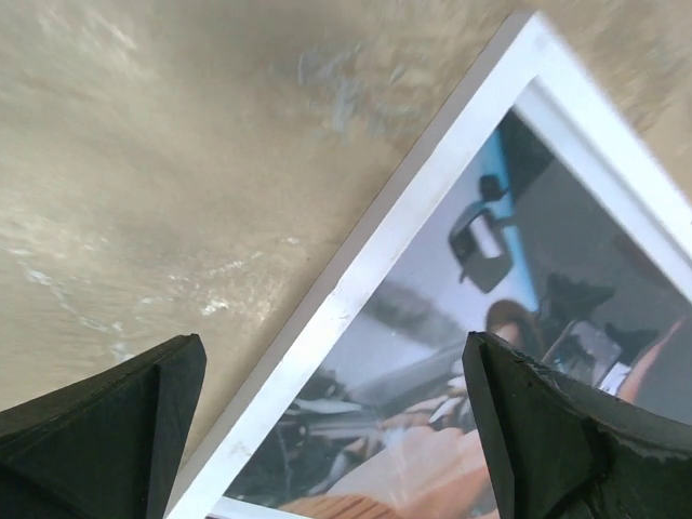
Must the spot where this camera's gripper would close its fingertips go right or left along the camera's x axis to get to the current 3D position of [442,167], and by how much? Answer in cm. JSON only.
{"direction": "right", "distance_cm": 5.0}

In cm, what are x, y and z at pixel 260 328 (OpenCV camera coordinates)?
(-4.5, 3.6, 24.7)

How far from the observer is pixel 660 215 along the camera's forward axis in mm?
277

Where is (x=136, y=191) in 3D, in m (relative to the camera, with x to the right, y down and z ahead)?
(-0.090, -0.029, 0.203)

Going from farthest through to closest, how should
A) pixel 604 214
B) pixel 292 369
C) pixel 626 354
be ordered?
pixel 626 354, pixel 604 214, pixel 292 369

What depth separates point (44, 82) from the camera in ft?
0.586

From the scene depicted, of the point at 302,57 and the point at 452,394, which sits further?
the point at 452,394

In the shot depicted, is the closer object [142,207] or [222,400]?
[142,207]

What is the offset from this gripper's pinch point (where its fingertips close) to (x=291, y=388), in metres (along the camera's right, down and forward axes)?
(-0.025, 0.042, 0.098)

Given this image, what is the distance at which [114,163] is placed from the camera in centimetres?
19.6

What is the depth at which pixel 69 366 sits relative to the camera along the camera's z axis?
0.224 metres

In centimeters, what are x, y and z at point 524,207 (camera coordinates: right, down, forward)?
(10.0, -2.9, 25.7)

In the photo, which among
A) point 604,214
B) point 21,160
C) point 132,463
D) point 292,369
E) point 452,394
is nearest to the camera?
point 132,463

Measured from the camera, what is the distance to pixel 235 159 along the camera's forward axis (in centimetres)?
21.0

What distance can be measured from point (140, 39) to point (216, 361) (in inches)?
6.06

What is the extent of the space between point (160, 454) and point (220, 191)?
12.6 centimetres

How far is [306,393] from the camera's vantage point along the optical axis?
0.261m

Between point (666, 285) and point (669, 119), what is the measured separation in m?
0.120

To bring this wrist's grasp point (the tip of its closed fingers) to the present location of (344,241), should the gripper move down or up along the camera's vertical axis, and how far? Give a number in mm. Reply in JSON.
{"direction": "up", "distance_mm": 36}

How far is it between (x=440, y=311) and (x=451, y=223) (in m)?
0.056

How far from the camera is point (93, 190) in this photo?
19.8 centimetres

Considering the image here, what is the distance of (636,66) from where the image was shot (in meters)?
0.252

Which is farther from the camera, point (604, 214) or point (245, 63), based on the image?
point (604, 214)

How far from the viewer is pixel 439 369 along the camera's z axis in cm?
29.1

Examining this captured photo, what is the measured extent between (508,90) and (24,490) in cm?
22.3

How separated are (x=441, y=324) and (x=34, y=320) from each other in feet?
0.684

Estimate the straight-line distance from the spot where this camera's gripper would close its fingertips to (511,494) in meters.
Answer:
0.065
